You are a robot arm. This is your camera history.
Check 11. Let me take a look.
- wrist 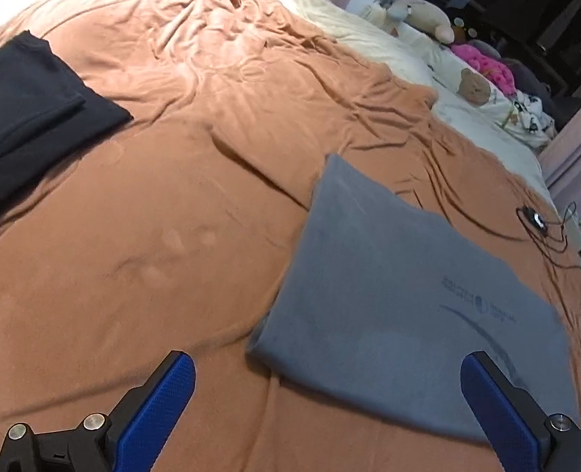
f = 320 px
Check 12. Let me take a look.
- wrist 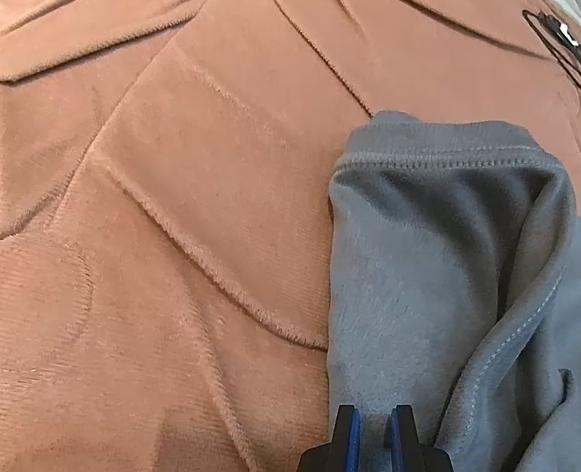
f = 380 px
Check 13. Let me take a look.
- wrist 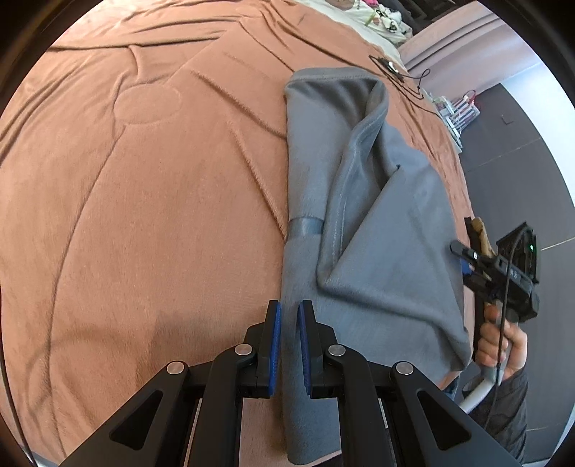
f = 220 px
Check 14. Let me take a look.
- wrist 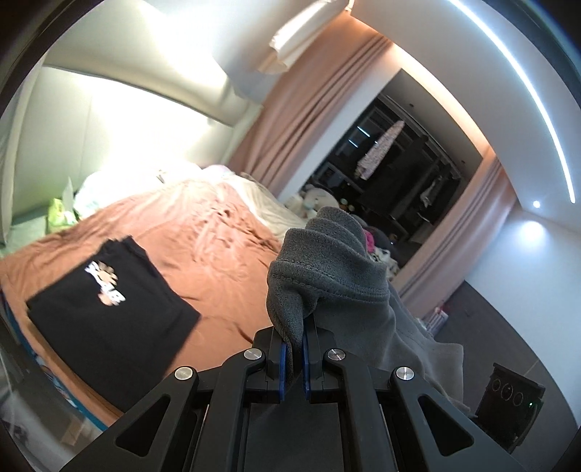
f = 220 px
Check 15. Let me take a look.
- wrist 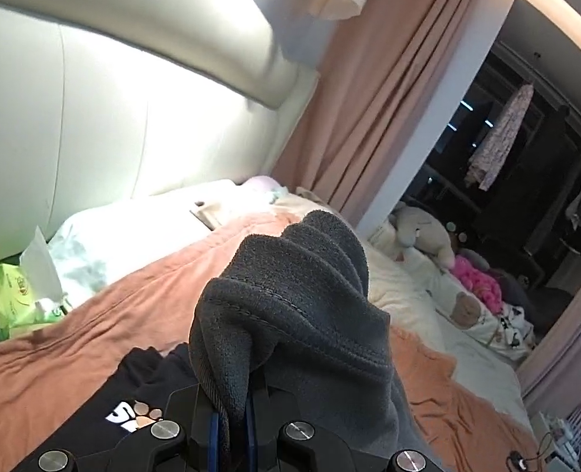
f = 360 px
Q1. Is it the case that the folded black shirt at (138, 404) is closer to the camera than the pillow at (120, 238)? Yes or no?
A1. yes

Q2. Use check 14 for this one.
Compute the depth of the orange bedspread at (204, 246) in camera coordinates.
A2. I'd estimate 74.3 cm.

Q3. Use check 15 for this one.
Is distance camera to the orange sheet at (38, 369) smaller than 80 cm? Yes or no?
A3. yes

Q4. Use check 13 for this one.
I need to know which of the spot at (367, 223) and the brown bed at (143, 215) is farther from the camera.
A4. I think the spot at (367, 223).

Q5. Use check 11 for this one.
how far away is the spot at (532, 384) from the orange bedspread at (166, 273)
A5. Looks like 48.1 cm.

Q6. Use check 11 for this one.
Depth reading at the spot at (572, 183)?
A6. The camera is 126.1 cm from the spot at (572, 183).

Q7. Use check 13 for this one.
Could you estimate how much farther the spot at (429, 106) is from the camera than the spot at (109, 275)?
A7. About 42.8 cm further away.

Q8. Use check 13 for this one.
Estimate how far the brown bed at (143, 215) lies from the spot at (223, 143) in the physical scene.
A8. Just about 7.5 cm.

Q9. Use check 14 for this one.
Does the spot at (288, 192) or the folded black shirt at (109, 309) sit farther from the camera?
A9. The spot at (288, 192) is further.

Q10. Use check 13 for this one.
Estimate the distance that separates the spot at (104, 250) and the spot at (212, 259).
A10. The distance is about 6.3 cm.

